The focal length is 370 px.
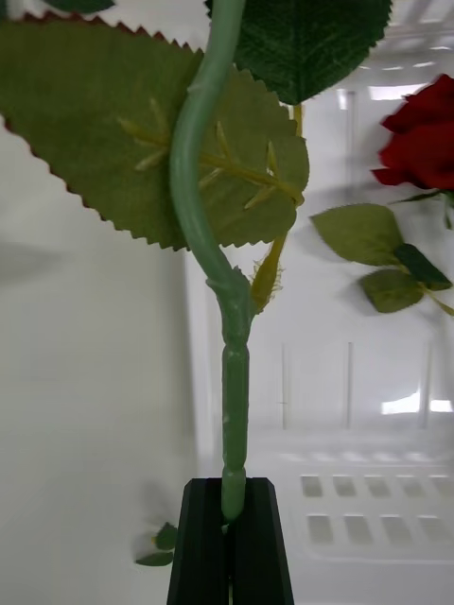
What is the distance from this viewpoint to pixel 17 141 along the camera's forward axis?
0.947 feet

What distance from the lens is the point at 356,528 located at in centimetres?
25.5

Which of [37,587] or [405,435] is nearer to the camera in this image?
[405,435]

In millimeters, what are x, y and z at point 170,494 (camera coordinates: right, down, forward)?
(-47, 173, 335)

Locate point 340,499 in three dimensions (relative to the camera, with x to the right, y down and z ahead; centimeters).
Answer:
(8.9, 14.8, 27.8)

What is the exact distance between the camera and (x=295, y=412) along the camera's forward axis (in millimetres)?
301

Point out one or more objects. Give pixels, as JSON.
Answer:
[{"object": "thin green rose stem", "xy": [222, 284]}]

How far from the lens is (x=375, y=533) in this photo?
251 millimetres

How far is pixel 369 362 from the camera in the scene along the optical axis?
28.8 centimetres

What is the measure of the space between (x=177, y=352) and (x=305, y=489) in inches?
5.83

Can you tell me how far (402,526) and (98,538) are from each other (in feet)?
0.88

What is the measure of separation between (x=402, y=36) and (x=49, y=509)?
18.69 inches

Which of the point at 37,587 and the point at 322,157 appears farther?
the point at 37,587

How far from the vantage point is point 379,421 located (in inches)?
11.63

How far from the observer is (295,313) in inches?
11.24

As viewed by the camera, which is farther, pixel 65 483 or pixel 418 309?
pixel 65 483

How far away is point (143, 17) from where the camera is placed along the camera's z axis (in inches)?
10.36

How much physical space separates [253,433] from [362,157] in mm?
230
